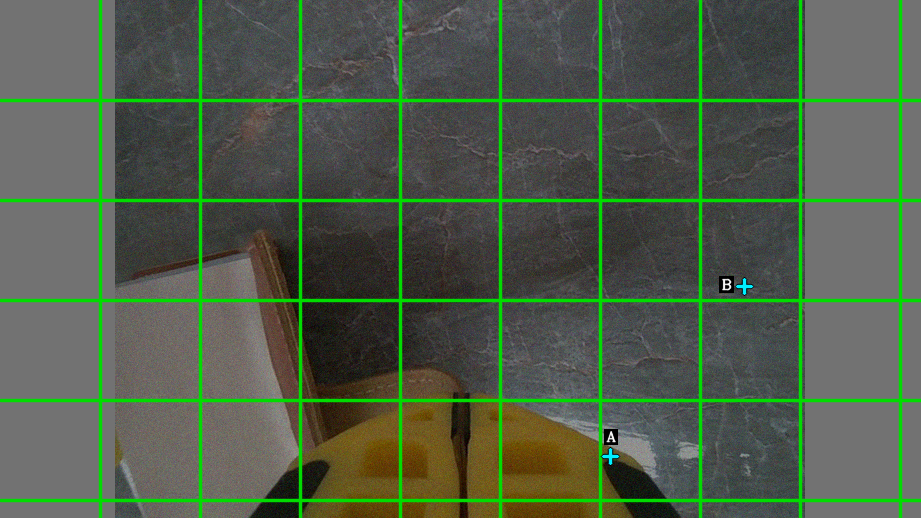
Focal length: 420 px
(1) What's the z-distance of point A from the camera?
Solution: 6.5 centimetres
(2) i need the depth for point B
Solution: 12.1 centimetres
